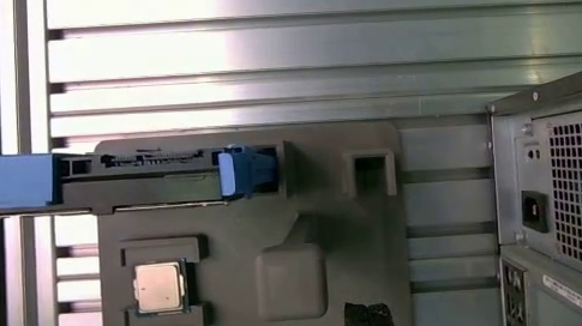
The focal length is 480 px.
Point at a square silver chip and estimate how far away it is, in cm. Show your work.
Location: (160, 282)
Opposite edges: (135, 290), (185, 285)
Apparent size = sqrt((185 - 135)^2 + (290 - 285)^2) = 50 px
True size: about 3.4 cm
Distance from the camera = focal length * true size / apparent size = 480 * 3.4 / 50 = 32.6 cm
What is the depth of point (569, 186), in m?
0.259
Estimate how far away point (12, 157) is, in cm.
18.4
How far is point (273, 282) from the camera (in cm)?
19.7
